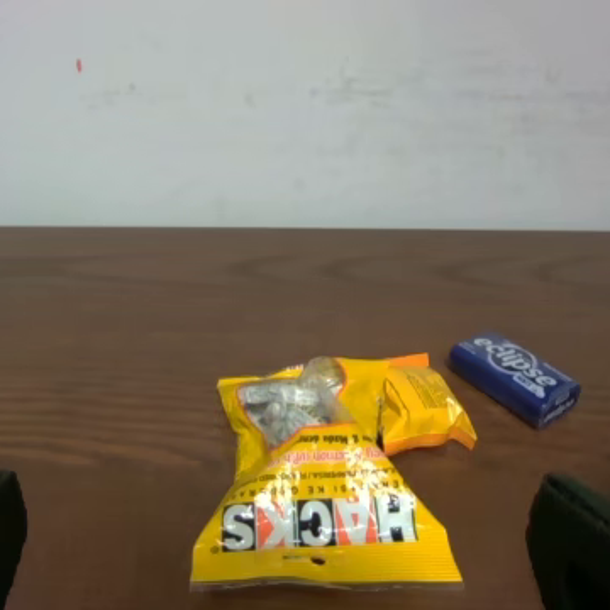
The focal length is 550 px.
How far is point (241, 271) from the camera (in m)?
0.525
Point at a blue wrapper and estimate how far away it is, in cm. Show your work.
Position in the image: (495, 365)
Edges: (462, 342), (565, 411)
Size in pixels = sqrt((565 - 462)^2 + (411 - 342)^2) = 124 px
Real size ≈ 7.6 cm
Depth = focal length * real size / size in pixels = 550 * 7.6 / 124 = 33.7 cm
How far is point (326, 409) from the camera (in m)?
0.295
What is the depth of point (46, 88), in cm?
54.7
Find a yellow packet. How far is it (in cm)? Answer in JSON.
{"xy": [322, 522], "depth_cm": 24.4}
